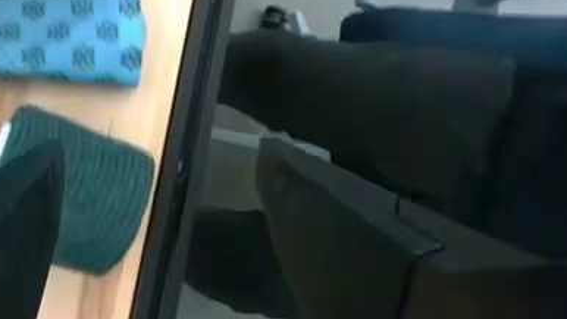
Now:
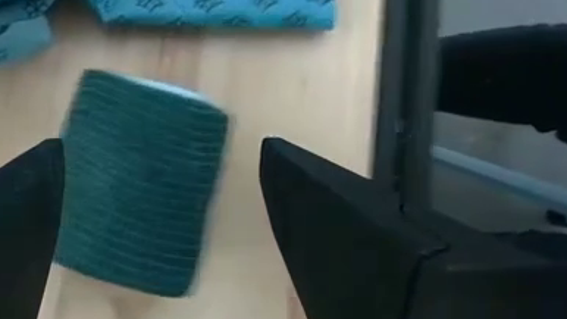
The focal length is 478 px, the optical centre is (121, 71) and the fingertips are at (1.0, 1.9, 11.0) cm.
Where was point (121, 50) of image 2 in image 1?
out of view
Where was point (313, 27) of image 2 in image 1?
[121, 85]
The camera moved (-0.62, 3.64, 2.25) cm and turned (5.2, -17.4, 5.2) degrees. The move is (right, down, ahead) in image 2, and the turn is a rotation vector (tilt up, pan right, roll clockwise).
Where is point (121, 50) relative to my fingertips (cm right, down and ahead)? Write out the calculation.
Match in image 1: out of view, so can't triangulate
Depth ≈ 17.1 cm
Right of the camera = (x - centre x) · depth / focal length = (121 - 121) · 17.1 / 478 = 0.0 cm
Down from the camera = (y - centre y) · depth / focal length = (50 - 71) · 17.1 / 478 = -0.8 cm
From the fingertips = (right, down, depth) - fingertips = (0.0, -0.8, 17.1) - (1.0, 1.9, 11.0) = (-1.0, -2.7, 6.1) cm
If I closed now, would that point be between the fingertips? no
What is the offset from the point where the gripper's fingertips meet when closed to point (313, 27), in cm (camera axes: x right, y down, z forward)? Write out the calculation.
Match in image 1: (121, 85)
Lens distortion: small
With the camera's turn undone = (121, 85) rotated by (-5.2, 17.4, -5.2) degrees = (275, 124)
Parallax in y = 124 - 27 = 97 px
Pixels from centre = 124 - 71 = 53 px
Depth = (focal length · move down - pixels from centre · move ahead) / parallax = (478 · 3.64 - 53 · 2.25) / 97 = (1739.92 - 119.25) / 97 = 1620.67 / 97 = 16.7 cm
Right of the camera = (x - centre x) · depth / focal length = (313 - 121) · 16.7 / 478 = 6.7 cm
Down from the camera = (y - centre y) · depth / focal length = (27 - 71) · 16.7 / 478 = -1.5 cm
From the fingertips = (right, down, depth) - fingertips = (6.7, -1.5, 16.7) - (1.0, 1.9, 11.0) = (5.7, -3.4, 5.7) cm
If I closed now, would that point be between the fingertips? no
